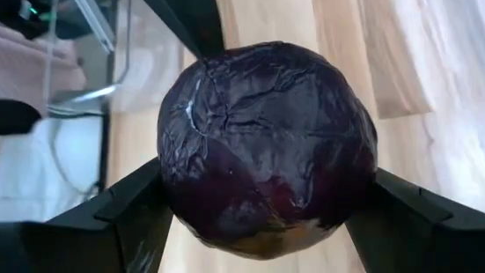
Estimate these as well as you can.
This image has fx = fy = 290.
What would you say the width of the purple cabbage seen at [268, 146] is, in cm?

about 5.8 cm

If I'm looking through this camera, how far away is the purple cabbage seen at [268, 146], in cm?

about 6.4 cm

